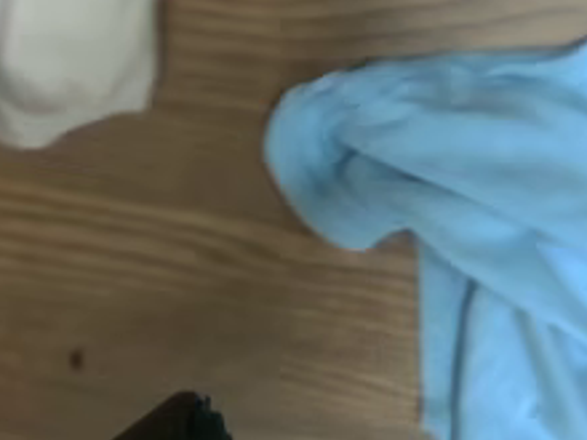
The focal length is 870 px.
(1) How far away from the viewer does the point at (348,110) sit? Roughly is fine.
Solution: It's 31 centimetres away.
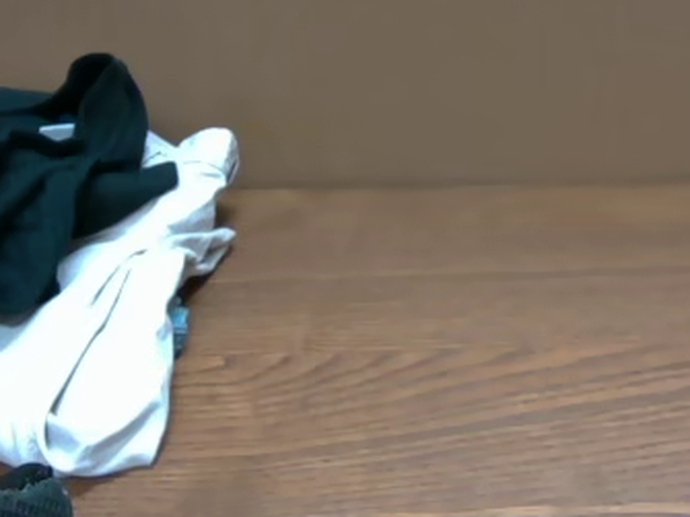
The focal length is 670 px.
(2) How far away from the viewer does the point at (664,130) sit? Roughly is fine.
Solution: It's 59 centimetres away.
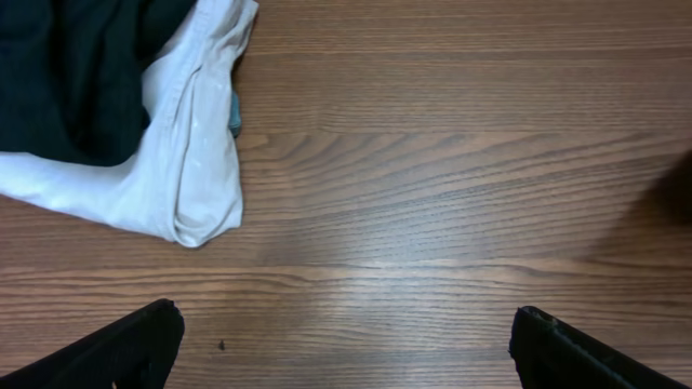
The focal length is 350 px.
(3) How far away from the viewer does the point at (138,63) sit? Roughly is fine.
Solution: It's 25 centimetres away.
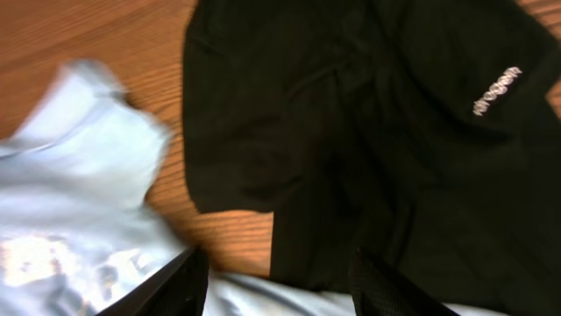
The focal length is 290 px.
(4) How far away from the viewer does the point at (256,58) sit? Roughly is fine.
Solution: It's 26 centimetres away.
